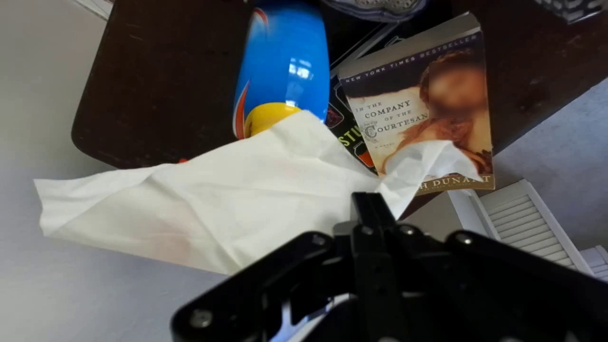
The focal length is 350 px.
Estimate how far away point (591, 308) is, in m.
0.089
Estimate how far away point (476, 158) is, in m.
0.400
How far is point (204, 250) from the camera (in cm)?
17.4
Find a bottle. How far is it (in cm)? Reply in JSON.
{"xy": [283, 76], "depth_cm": 25.3}
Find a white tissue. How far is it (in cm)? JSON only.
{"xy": [203, 213], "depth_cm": 17.8}
